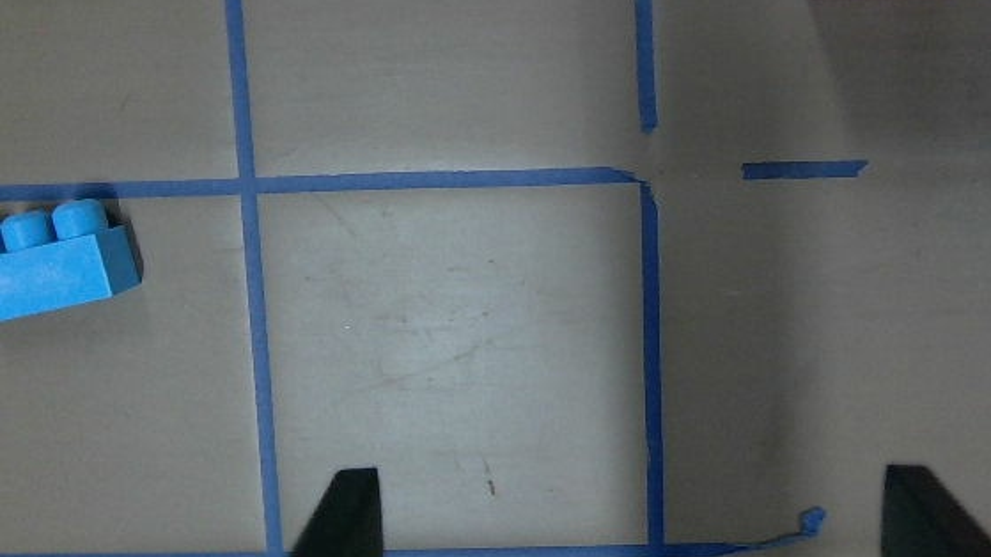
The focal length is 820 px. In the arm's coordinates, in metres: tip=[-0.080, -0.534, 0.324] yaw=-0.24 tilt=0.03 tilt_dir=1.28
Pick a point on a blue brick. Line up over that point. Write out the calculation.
Blue brick: pixel (64, 261)
Where the gripper would land: (596, 228)
Offset right in the image ≈ -0.301 m
Offset up in the image ≈ -0.008 m
Image right, in the arm's axes = (cos(yaw), sin(yaw)) = (cos(-0.24), sin(-0.24)) = (0.971, -0.238)
Image up, in the arm's axes = (-sin(yaw), cos(yaw)) = (0.238, 0.971)
Move = offset right × image right + offset up × image up = -0.301 × (0.971, -0.238) + (-0.008) × (0.238, 0.971) = (-0.294, 0.064) m
Target = tip + move = (-0.080, -0.534) + (-0.294, 0.064) = (-0.374, -0.470) m
Distance to move = √((-0.294)² + 0.064²) = 0.301 m
Lined up before moving (within 0.02 m)? 0.301 ≥ 0.02, so no
